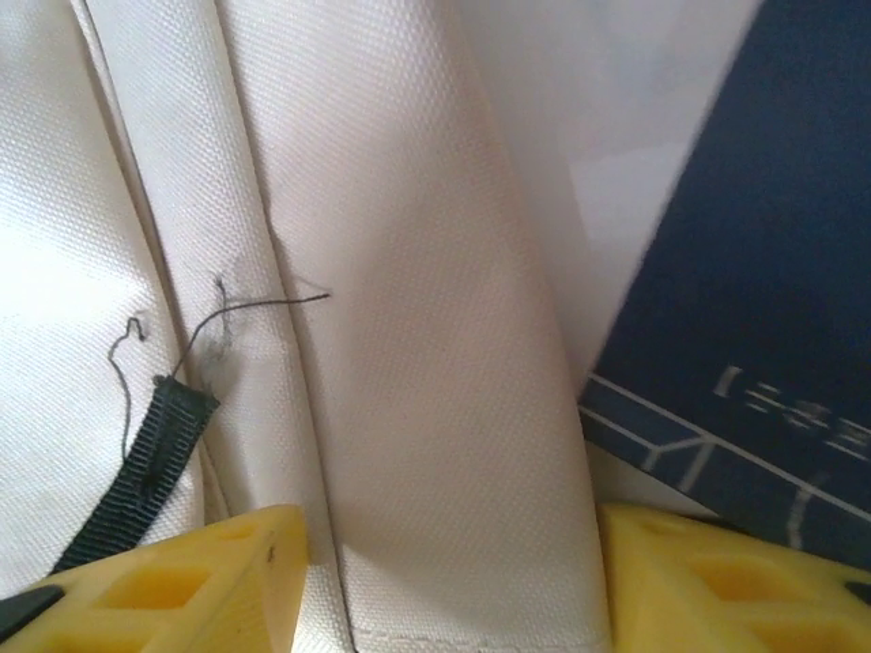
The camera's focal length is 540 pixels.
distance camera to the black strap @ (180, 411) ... 0.100 m
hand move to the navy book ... right 0.042 m / up 0.030 m / back 0.000 m
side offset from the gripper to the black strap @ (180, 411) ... left 0.050 m
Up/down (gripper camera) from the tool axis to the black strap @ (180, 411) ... up
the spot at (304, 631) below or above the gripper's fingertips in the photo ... below
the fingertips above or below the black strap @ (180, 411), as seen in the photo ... below
